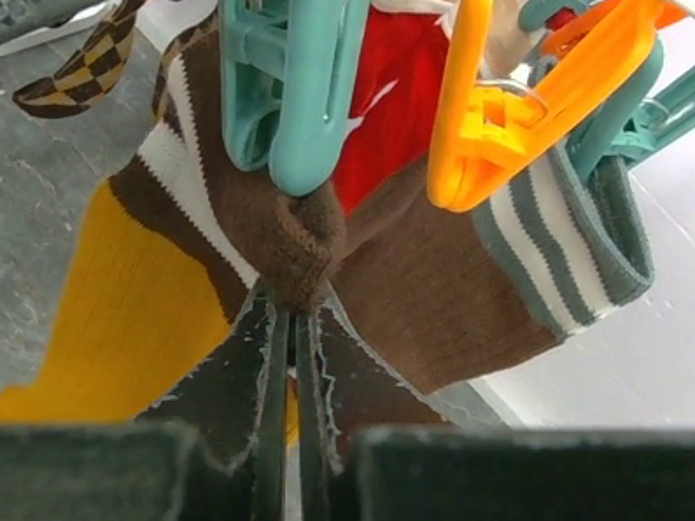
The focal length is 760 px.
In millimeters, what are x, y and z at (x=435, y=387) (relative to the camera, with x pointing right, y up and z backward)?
(33, -48, -295)

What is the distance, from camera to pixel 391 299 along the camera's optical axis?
283 mm

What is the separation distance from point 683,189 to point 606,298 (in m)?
0.376

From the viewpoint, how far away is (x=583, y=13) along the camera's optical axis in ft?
0.965

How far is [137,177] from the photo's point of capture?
169 mm

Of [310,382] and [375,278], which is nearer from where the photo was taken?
[310,382]

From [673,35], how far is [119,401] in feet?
1.430

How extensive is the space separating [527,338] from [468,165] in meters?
0.106

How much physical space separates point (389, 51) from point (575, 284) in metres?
0.201

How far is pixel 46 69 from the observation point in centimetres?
59.3

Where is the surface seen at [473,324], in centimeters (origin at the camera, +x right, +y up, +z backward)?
(4.2, -2.1, -25.8)

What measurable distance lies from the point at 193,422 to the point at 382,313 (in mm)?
211

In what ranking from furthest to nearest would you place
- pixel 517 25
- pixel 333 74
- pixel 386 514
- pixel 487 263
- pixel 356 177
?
pixel 356 177, pixel 517 25, pixel 487 263, pixel 333 74, pixel 386 514

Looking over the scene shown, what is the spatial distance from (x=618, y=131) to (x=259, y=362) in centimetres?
14.3

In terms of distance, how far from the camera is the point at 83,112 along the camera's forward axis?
0.595m

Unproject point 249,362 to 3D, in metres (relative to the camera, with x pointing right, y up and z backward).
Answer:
(-0.013, -0.013, -0.098)

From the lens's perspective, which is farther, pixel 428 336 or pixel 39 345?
pixel 39 345

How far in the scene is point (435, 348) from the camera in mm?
278

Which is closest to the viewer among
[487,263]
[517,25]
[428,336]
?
[487,263]

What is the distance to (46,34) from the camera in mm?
600

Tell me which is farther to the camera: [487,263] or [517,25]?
[517,25]

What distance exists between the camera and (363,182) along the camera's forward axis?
1.303ft

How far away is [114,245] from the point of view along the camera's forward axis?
0.181 meters
